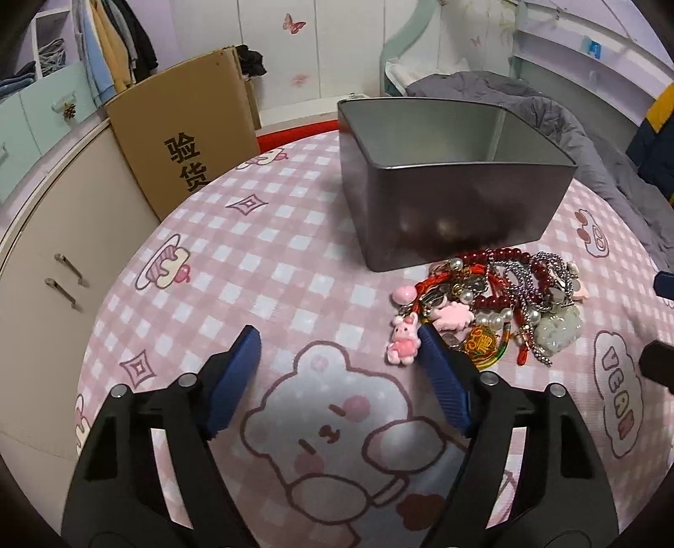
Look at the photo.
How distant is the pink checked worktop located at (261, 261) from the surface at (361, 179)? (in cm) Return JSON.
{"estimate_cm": 7.9}
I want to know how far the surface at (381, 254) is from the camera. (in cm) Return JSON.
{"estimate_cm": 13.5}
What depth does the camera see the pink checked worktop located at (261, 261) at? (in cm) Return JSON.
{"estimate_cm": 15.5}
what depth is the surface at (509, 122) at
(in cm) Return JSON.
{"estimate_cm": 15.5}
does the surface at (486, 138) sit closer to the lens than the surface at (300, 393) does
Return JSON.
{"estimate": false}
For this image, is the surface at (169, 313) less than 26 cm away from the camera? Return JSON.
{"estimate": true}
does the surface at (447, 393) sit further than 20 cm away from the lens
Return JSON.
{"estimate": false}
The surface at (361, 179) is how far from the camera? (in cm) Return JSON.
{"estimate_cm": 11.9}
